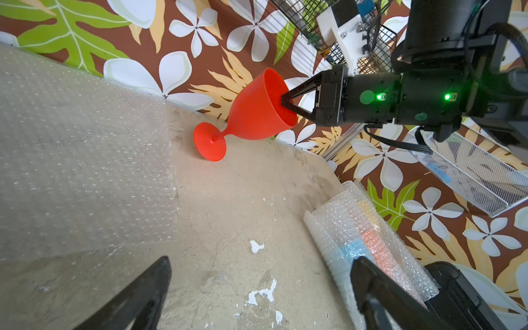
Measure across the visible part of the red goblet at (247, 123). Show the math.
Actual size ≈ 19.2 cm
Edge pixels: (205, 158), (288, 90)
Apparent size = √((288 − 205)² + (158 − 90)²) = 107 px
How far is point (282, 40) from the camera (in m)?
0.453
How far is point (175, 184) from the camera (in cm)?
30.6
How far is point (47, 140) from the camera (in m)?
0.233
